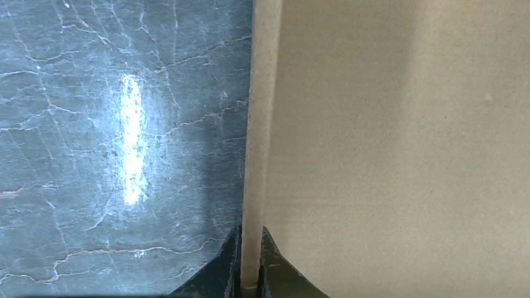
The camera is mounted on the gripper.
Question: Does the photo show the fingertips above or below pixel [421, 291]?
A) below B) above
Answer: B)

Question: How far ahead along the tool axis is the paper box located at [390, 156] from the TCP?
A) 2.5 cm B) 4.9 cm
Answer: A)

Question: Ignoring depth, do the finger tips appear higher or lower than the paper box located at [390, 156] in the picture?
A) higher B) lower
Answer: B)

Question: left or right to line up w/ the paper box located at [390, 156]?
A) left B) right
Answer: B)

